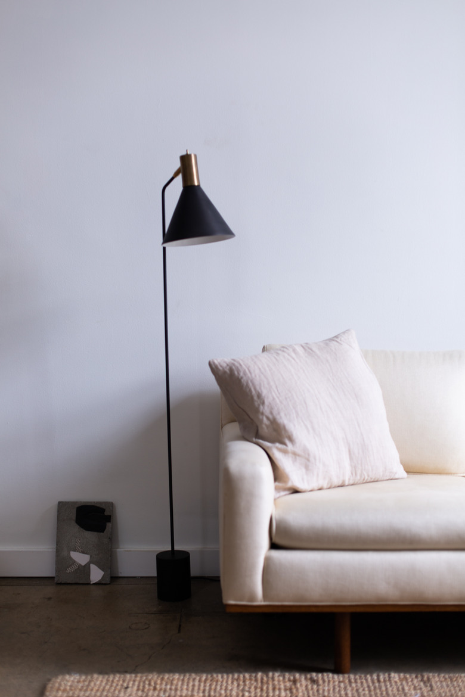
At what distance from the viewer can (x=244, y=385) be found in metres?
1.75

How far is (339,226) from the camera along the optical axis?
2.37m

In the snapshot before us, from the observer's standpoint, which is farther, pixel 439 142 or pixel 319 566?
pixel 439 142

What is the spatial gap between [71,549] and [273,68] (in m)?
2.04

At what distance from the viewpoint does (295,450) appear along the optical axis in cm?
167

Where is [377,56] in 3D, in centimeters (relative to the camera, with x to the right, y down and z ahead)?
(57, -115, 235)

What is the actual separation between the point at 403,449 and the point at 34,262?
1.56 m

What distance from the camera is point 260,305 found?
7.77 ft

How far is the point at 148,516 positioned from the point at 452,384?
1.26m

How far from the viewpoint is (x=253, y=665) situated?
1.62 meters

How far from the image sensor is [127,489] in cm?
238

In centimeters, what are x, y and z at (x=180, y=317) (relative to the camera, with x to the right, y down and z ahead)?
(-21, -12, 236)

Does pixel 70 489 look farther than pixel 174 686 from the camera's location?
Yes

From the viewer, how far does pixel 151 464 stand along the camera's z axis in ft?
7.81

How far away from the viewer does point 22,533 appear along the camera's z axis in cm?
238

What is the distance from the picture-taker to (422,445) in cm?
201

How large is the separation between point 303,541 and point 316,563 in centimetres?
6

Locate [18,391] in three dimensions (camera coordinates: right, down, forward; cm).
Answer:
(-86, 17, 238)

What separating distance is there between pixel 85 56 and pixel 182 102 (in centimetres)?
42

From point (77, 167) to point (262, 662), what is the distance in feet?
6.12
